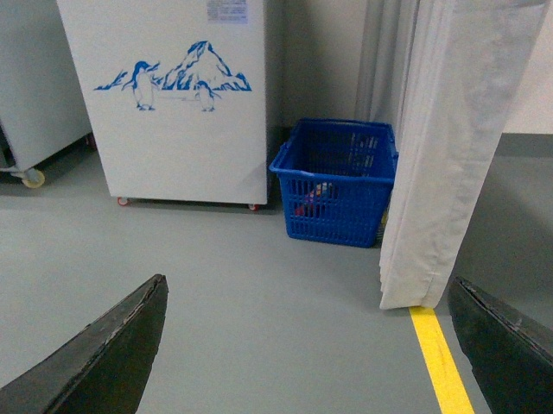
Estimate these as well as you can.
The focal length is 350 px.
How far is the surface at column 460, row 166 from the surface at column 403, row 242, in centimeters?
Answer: 17.3 cm
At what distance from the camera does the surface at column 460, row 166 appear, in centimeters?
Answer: 56.3 cm
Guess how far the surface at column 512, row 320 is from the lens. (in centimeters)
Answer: 7.8 cm
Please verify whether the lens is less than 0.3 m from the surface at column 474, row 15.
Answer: No
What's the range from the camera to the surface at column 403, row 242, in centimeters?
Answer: 65.1 cm
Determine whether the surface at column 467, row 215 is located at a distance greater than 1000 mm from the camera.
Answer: No
